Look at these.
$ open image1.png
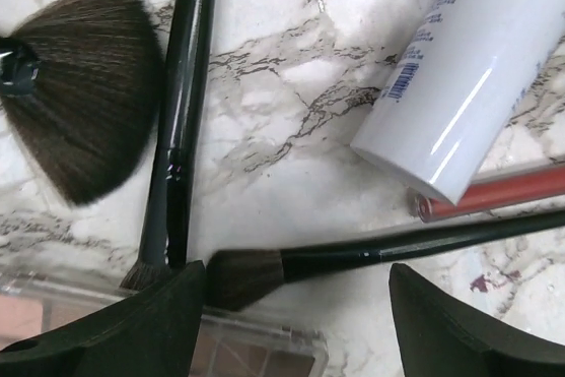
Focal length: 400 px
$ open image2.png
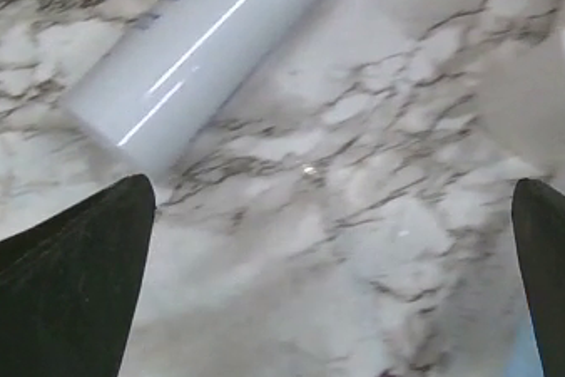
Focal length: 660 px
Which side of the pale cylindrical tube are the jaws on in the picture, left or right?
Right.
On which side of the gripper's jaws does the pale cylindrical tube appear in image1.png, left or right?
Right.
